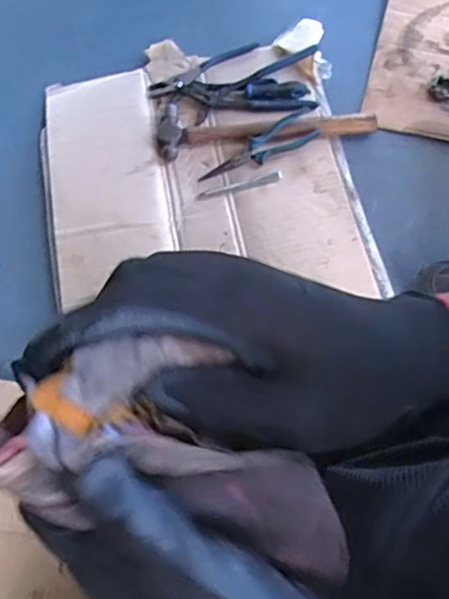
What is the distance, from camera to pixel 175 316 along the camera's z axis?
246 millimetres

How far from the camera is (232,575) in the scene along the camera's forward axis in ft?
0.73

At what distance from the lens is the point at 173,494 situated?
0.784 feet

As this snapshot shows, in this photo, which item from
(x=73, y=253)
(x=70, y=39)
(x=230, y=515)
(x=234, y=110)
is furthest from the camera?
(x=70, y=39)

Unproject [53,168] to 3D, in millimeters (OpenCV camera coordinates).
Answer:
(-266, -205, 926)

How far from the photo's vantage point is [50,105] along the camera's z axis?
0.97m

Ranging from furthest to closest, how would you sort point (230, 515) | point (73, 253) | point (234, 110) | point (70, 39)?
point (70, 39) → point (234, 110) → point (73, 253) → point (230, 515)

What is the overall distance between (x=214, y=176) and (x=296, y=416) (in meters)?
0.72

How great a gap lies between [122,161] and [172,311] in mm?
737

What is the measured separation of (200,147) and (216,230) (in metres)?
0.15

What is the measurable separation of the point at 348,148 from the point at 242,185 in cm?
17.8

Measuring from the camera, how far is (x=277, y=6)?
1.14m

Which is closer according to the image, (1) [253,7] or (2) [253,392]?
(2) [253,392]

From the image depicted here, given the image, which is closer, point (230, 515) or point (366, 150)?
point (230, 515)

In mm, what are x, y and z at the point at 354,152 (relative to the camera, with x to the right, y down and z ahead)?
(204, -232, 923)

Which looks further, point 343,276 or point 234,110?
point 234,110

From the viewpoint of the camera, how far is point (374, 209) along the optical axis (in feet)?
2.92

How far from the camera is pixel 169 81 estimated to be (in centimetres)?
97.4

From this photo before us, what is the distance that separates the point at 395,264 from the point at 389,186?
131 mm

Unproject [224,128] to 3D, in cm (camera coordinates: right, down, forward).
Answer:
(-0.1, -27.4, 94.0)

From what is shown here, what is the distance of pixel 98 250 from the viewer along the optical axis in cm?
85.3

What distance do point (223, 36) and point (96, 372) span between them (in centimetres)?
112.6

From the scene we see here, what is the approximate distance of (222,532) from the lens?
24.7 centimetres
